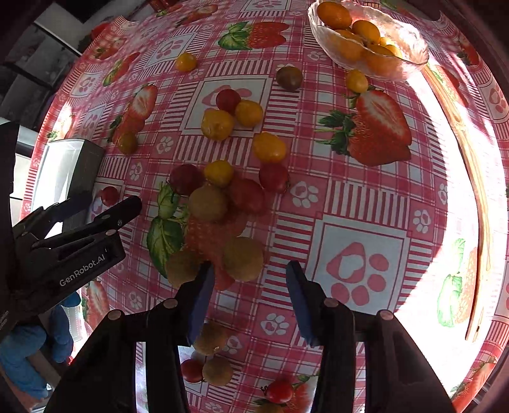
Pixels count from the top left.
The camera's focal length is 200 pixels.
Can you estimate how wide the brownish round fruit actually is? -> approx. 2.5 cm
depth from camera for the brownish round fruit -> approx. 11.3 cm
